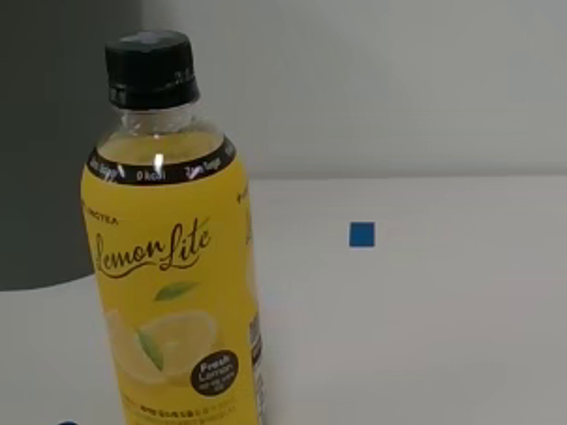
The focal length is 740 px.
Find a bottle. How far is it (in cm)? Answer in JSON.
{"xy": [179, 316], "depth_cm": 27.8}
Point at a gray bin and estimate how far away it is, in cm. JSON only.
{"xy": [10, 110], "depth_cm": 42.8}
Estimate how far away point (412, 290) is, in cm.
49.2
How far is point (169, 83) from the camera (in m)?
0.25
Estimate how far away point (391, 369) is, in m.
0.42
